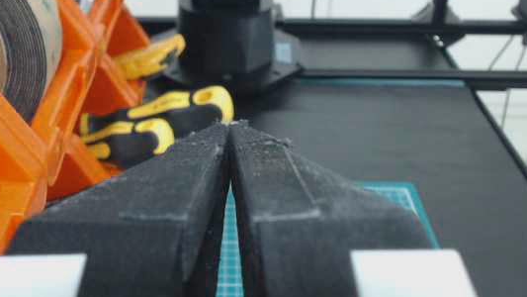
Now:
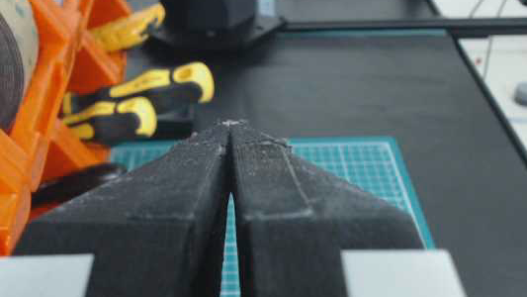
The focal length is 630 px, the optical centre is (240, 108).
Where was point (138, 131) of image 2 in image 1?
[156, 151]
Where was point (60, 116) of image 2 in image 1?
[77, 133]
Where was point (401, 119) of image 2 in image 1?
[420, 165]
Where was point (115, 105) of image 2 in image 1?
[132, 125]
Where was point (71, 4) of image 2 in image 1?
[95, 17]
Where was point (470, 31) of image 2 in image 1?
[487, 83]
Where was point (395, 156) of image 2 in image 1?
[414, 202]
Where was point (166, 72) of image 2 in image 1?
[186, 95]
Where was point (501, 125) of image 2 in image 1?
[522, 174]
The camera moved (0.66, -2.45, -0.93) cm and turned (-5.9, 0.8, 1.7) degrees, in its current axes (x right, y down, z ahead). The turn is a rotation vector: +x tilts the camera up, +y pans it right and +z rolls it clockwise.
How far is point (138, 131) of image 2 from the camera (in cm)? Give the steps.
In image 1: (156, 151)
Lens distortion: small
Corrected for the turn = (156, 151) rotated by (5.9, -0.8, -1.7) degrees = (148, 89)
Parallax in y = 89 - 131 = -42 px
Pixels from centre = 89 - 108 = -19 px
Depth = (focal length · move down - pixels from centre · move ahead) / parallax = (630 · (-2.45) - (-19) · (-0.93)) / (-42) = (-1543.5 - 17.67) / (-42) = -1561.17 / (-42) = 37.2 cm
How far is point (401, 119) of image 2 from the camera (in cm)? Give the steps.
In image 1: (420, 165)
Lens distortion: small
Corrected for the turn = (420, 165) rotated by (5.9, -0.8, -1.7) degrees = (411, 95)
Parallax in y = 95 - 119 = -24 px
Pixels from centre = 95 - 108 = -13 px
Depth = (focal length · move down - pixels from centre · move ahead) / parallax = (630 · (-2.45) - (-13) · (-0.93)) / (-24) = (-1543.5 - 12.09) / (-24) = -1555.59 / (-24) = 64.8 cm
